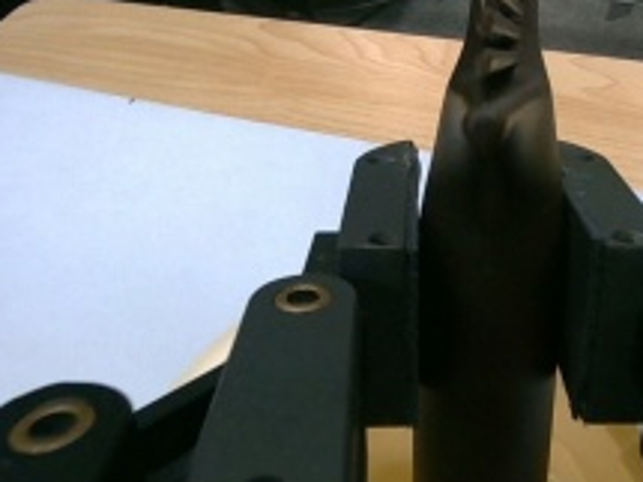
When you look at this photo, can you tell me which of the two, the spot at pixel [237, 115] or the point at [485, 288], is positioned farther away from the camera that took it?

Looks like the spot at pixel [237, 115].

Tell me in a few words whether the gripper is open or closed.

Partly open, around an object.

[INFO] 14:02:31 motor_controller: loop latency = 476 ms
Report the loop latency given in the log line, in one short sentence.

The loop latency is 476 ms.

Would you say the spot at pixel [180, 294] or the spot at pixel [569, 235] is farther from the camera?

The spot at pixel [180, 294], it's more distant.

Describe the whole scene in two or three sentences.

Black gripper jaws stand on either side of a dark, upright object that narrows toward a ridged, twisted-looking top. Behind them is a light wood surface with a large white sheet on it. A dark area is visible at the top edge of the photo.

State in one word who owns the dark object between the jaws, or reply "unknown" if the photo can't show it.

Unknown

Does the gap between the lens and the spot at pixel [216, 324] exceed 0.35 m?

no

